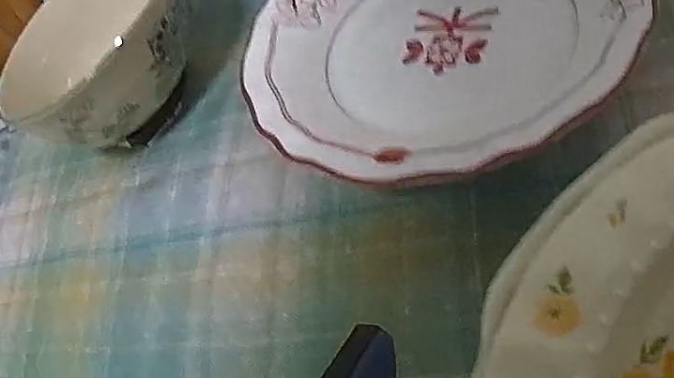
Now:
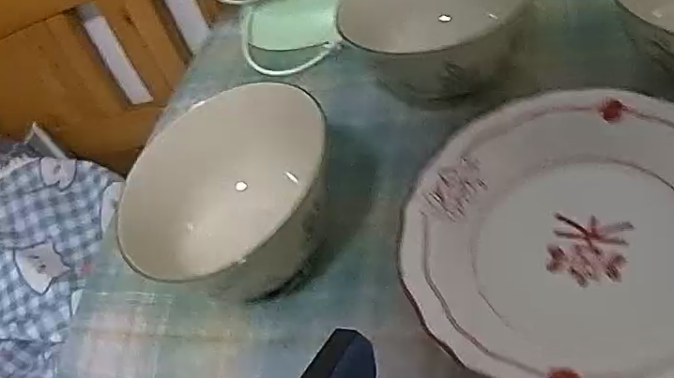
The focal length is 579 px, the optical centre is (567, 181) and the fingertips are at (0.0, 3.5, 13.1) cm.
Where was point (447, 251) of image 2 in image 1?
[296, 56]
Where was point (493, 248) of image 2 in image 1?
[346, 49]
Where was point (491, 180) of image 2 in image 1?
out of view
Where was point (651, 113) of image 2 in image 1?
out of view
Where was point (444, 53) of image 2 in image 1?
out of view
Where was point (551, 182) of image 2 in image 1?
out of view
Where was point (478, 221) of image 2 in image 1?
[334, 27]
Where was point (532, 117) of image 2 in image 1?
out of view
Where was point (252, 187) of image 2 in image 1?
[108, 24]
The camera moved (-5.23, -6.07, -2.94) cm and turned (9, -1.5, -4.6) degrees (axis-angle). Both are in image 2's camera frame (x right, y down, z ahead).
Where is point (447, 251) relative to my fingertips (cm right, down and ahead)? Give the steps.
In image 1: (296, 56)
Lens distortion: too large to triangulate
Depth ≈ 26.8 cm
Right of the camera ≈ -5.7 cm
Down from the camera ≈ 3.3 cm
From the fingertips = (right, down, depth) - fingertips = (-5.7, 3.3, 26.8) - (0.0, 3.5, 13.1) = (-5.7, -0.2, 13.7) cm
Would closing now pinch that exact spot? no
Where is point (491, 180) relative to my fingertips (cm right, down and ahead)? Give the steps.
In image 1: out of view, so can't triangulate
Depth ≈ 30.0 cm
Right of the camera = (x - centre x) · depth / focal length = (491 - 567) · 30.0 / 579 = -3.9 cm
Down from the camera = (y - centre y) · depth / focal length = (180 - 181) · 30.0 / 579 = -0.1 cm
From the fingertips = (right, down, depth) - fingertips = (-3.9, -0.1, 30.0) - (0.0, 3.5, 13.1) = (-3.9, -3.6, 16.9) cm
Would closing now pinch that exact spot? no
